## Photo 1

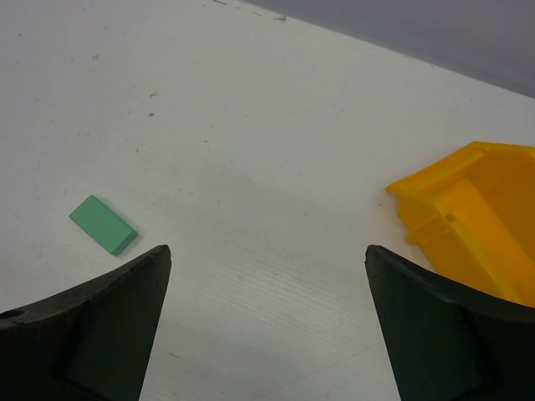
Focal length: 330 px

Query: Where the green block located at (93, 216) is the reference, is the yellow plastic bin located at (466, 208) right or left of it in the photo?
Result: right
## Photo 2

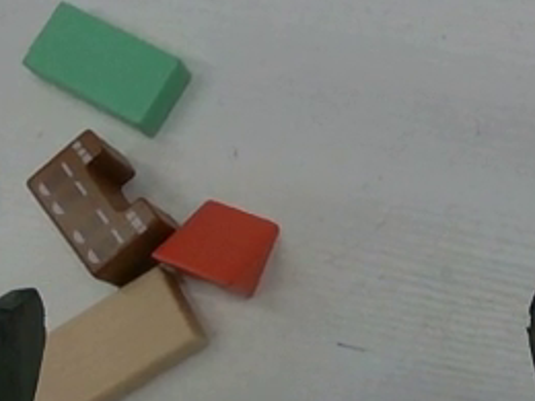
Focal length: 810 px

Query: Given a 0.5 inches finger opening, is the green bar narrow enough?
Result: no
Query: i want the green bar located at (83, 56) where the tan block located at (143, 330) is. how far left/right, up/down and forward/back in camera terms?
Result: 1.1 inches right / 3.7 inches down / 1.0 inches back
